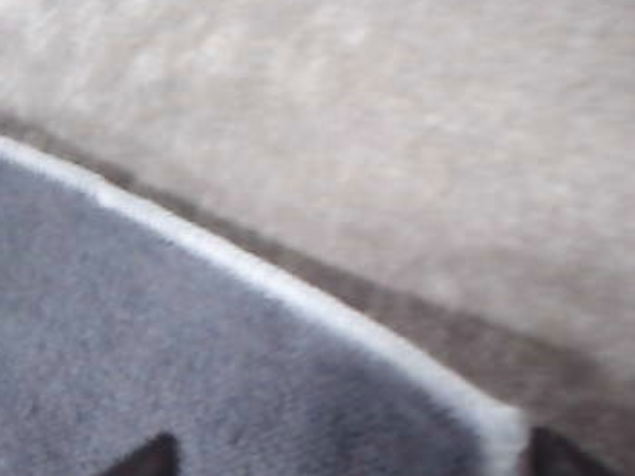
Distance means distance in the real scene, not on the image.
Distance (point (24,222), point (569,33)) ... 0.149 meters.
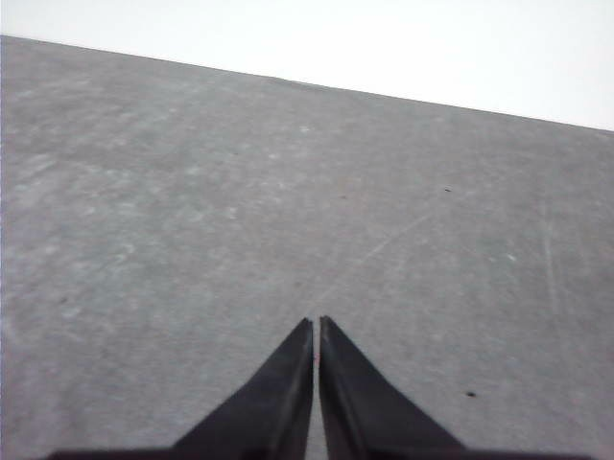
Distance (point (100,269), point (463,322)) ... 0.247 meters.
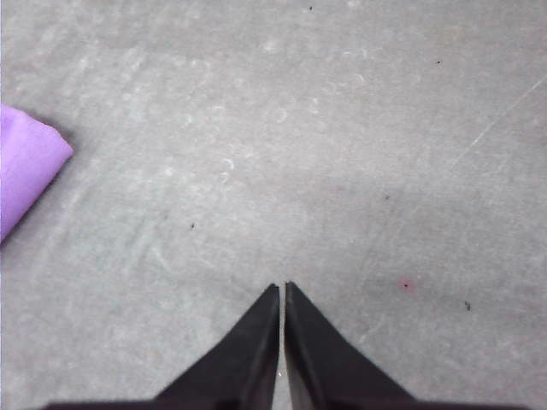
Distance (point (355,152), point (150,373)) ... 0.212 meters.
